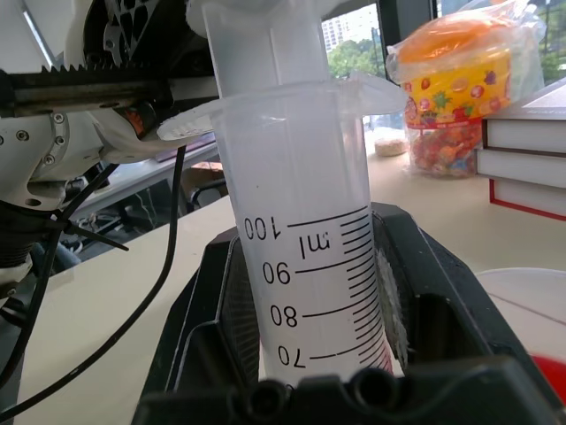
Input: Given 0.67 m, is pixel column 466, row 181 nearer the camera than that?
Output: yes
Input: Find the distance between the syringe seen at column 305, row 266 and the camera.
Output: About 0.075 m.
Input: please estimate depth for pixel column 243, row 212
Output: 0.080 m or so.
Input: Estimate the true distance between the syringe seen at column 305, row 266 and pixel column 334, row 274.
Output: 0.007 m
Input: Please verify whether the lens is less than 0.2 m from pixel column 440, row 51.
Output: no
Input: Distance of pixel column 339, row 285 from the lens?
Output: It's about 0.076 m away.
